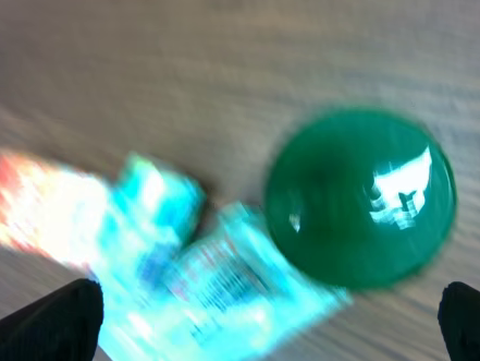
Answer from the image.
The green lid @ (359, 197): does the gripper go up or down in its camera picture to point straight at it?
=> up
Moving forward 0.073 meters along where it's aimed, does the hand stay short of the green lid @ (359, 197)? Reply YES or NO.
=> NO
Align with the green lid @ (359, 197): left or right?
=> right
